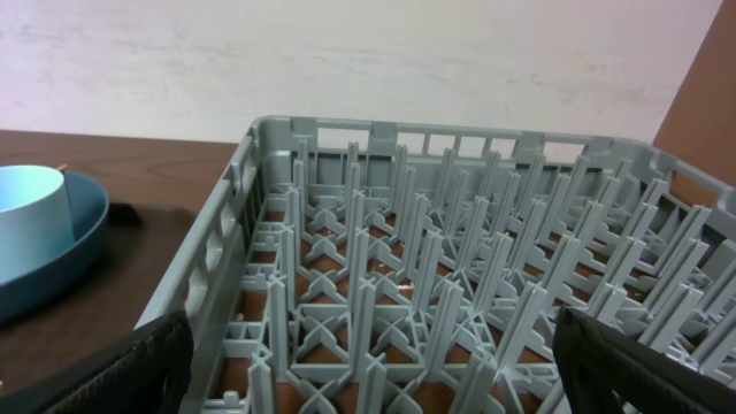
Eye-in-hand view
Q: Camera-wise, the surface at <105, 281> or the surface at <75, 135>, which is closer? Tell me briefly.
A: the surface at <105, 281>
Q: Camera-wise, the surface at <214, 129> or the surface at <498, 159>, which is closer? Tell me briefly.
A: the surface at <498, 159>
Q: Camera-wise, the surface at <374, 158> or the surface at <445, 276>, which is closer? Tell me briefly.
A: the surface at <445, 276>
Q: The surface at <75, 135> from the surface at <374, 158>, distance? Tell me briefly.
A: Close to 19 inches.
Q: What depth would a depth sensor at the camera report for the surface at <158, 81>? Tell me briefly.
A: 21 inches.
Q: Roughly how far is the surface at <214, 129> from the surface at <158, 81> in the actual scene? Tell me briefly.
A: roughly 4 inches
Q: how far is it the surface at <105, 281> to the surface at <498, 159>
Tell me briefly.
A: Around 16 inches, point to point.
